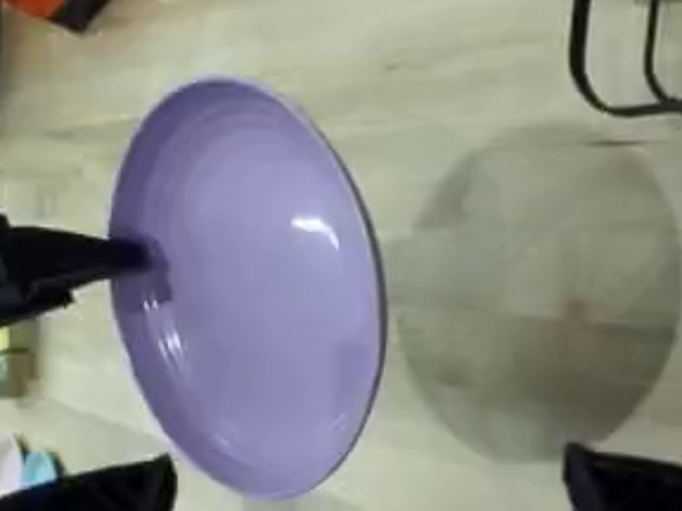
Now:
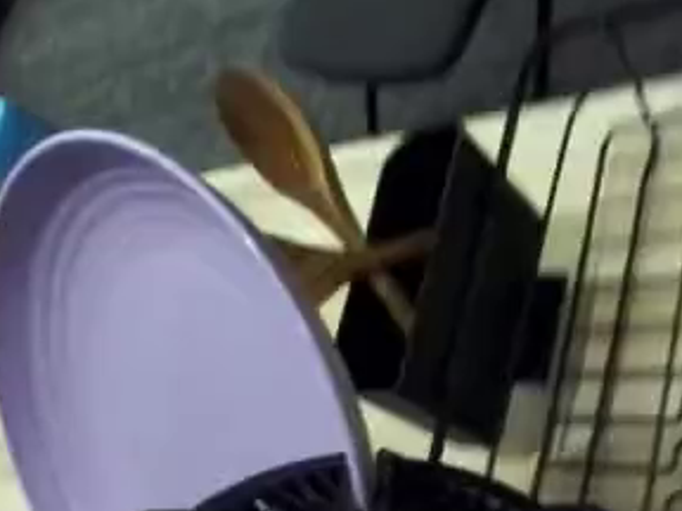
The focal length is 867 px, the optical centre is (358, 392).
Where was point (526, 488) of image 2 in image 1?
out of view
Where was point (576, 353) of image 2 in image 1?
out of view
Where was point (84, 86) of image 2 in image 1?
out of view
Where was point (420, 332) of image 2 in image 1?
out of view
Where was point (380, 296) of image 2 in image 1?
out of view
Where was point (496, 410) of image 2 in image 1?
out of view
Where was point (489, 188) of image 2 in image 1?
out of view
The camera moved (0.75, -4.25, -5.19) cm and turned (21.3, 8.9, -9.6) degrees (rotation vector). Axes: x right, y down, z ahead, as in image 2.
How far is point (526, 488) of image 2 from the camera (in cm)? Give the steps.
Match in image 1: out of view, so can't triangulate
Estimated depth: about 51.1 cm
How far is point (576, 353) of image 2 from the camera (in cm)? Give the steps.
Match in image 1: out of view, so can't triangulate
Estimated depth: about 52.1 cm
